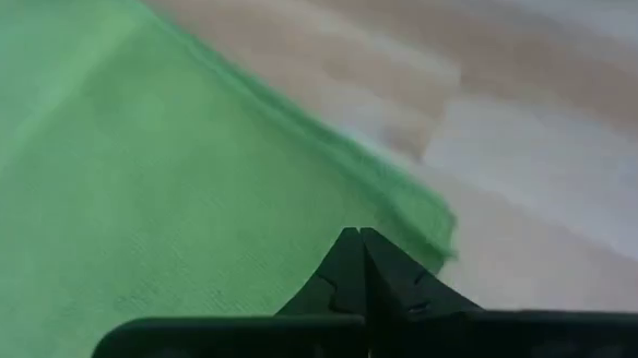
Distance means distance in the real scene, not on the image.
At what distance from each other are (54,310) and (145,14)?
0.431 feet

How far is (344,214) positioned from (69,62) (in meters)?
0.14

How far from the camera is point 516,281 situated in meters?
0.12

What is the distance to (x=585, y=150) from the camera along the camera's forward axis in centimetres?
13.3

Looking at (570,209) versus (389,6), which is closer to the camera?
(570,209)

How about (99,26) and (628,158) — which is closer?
(628,158)

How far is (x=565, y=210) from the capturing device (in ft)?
0.42

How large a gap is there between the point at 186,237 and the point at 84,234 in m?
0.04

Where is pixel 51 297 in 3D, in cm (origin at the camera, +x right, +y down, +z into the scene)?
(-10.2, 4.5, 13.6)

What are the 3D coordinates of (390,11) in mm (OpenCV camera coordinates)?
(31, -74, 156)

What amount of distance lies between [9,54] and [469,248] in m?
0.22

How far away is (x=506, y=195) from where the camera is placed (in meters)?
0.13

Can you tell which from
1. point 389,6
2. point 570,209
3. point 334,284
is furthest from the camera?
point 389,6

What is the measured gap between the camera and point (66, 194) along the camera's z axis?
0.15m

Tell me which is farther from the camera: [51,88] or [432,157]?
[51,88]

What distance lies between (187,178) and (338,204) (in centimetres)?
6.2

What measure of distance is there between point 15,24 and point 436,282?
0.21 m

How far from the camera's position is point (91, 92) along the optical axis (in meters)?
0.16

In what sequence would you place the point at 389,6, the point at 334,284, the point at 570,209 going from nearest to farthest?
1. the point at 334,284
2. the point at 570,209
3. the point at 389,6

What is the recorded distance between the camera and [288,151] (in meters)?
0.14

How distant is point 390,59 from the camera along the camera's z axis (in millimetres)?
150

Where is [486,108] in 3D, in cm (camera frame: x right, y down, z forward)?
(6.7, -2.8, 14.1)

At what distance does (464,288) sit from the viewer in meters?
0.12
